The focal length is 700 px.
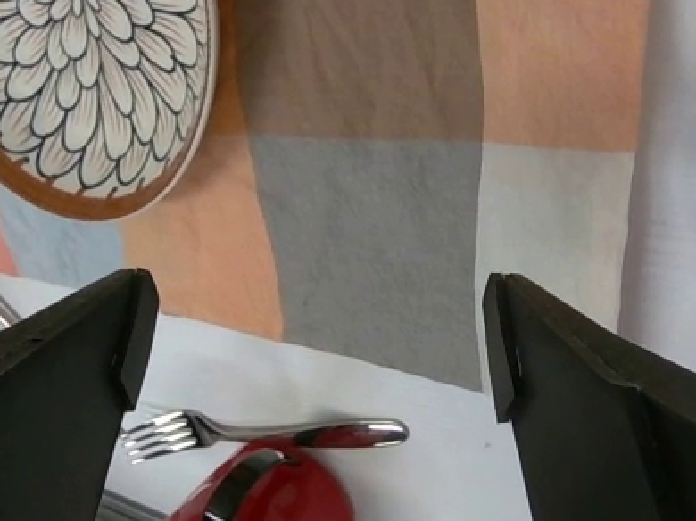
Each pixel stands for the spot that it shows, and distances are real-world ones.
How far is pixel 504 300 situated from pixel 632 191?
0.384 feet

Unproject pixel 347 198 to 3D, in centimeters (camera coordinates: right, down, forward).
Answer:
(0.0, -2.5, 28.2)

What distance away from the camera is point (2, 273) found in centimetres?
44.0

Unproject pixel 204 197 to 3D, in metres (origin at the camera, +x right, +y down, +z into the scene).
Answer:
(-0.066, -0.029, 0.321)

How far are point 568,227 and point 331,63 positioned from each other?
0.344 feet

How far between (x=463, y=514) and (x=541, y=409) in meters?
0.251

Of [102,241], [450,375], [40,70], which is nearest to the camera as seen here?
[450,375]

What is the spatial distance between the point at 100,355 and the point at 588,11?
0.552ft

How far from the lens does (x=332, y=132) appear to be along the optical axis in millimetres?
272

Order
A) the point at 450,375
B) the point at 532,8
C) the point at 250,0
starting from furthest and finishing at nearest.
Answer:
the point at 450,375 > the point at 250,0 > the point at 532,8

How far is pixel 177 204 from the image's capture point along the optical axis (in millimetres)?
332

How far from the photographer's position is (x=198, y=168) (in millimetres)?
313

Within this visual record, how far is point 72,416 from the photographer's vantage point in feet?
0.376

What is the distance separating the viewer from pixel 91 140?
1.107 feet

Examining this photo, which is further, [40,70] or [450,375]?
[40,70]

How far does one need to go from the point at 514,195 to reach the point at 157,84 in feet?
0.541

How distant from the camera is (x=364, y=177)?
27.3 cm

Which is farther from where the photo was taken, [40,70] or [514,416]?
[40,70]

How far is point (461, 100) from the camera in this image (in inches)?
9.42

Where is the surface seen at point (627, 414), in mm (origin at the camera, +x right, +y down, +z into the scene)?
(32, 18, 82)

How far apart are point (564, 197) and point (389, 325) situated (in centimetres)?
10.0

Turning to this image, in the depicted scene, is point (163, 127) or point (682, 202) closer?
point (682, 202)

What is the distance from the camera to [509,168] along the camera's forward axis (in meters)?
0.240
